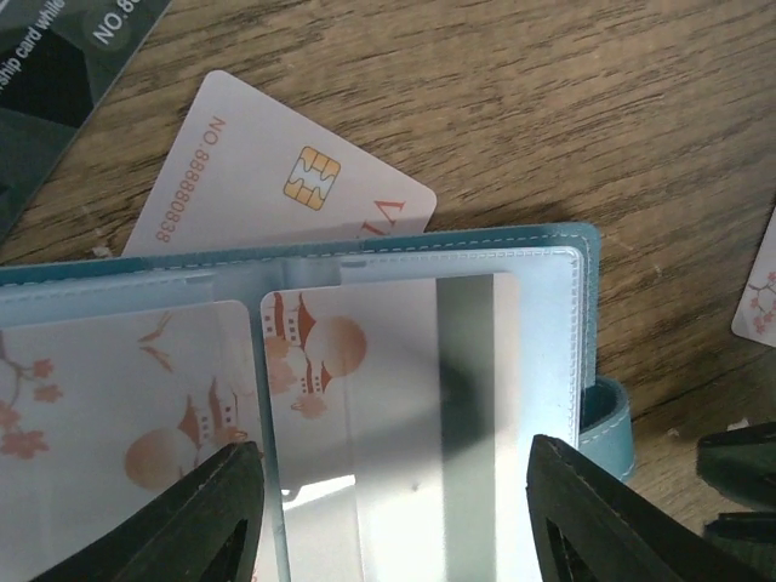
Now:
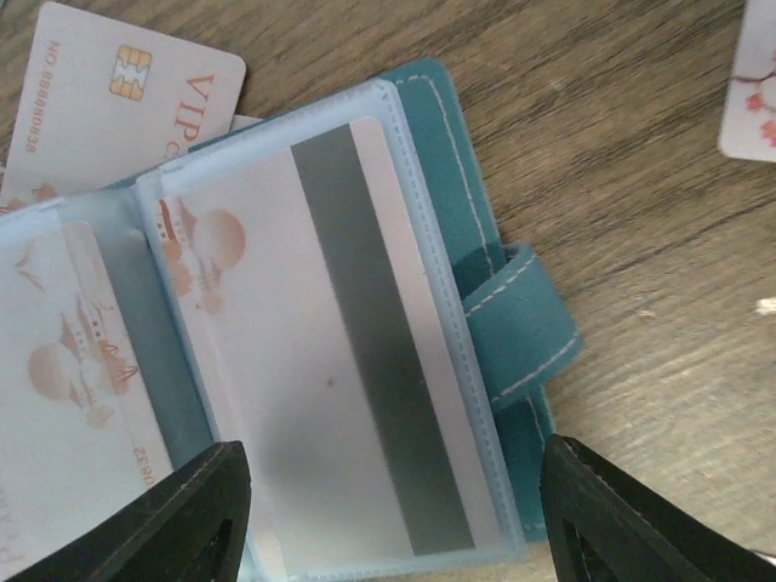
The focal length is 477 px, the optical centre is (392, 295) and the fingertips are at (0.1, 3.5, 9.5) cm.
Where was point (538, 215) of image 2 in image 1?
[627, 361]
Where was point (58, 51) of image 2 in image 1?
[222, 131]
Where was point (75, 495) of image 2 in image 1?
out of view
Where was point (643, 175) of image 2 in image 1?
[690, 339]
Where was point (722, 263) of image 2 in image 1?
[715, 402]
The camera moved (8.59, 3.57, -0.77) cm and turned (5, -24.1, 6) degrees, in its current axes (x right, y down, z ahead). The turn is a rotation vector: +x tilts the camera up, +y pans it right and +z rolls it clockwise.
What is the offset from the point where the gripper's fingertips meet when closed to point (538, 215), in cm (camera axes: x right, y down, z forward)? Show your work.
Match in image 1: (627, 361)
Lens distortion: small
With the camera's turn undone = (627, 361) rotated by (-5, 24.1, -6) degrees = (988, 392)
Disparity in x = 988 - 538 = 450 px
Pixels from centre = 988 - 392 = 596 px
Depth = (focal length · move right - pixels from centre · move ahead) / disparity = (477 · 8.59 - 596 · (-0.77)) / 450 = (4097.43 - (-458.92)) / 450 = 4556.35 / 450 = 10.1 cm
Right of the camera = (x - centre x) · depth / focal length = (538 - 392) · 10.1 / 477 = 3.1 cm
Down from the camera = (y - centre y) · depth / focal length = (215 - 295) · 10.1 / 477 = -1.7 cm
Offset = (right, down, depth) - fingertips = (3.1, -1.7, 10.1) - (0.1, 3.5, 9.5) = (3.0, -5.2, 0.6) cm
Between the fingers? no
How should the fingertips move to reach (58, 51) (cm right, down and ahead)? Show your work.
Match in image 1: (222, 131)
Lens distortion: small
With the camera's turn undone = (222, 131) rotated by (-5, 24.1, -6) degrees = (418, 192)
Disparity in x = 418 - 58 = 360 px
Pixels from centre = 418 - 392 = 26 px
Depth = (focal length · move right - pixels from centre · move ahead) / disparity = (477 · 8.59 - 26 · (-0.77)) / 360 = (4097.43 - (-20.02)) / 360 = 4117.45 / 360 = 11.4 cm
Right of the camera = (x - centre x) · depth / focal length = (58 - 392) · 11.4 / 477 = -8.0 cm
Down from the camera = (y - centre y) · depth / focal length = (51 - 295) · 11.4 / 477 = -5.8 cm
Offset = (right, down, depth) - fingertips = (-8.0, -5.8, 11.4) - (0.1, 3.5, 9.5) = (-8.1, -9.3, 1.9) cm
Between the fingers? no
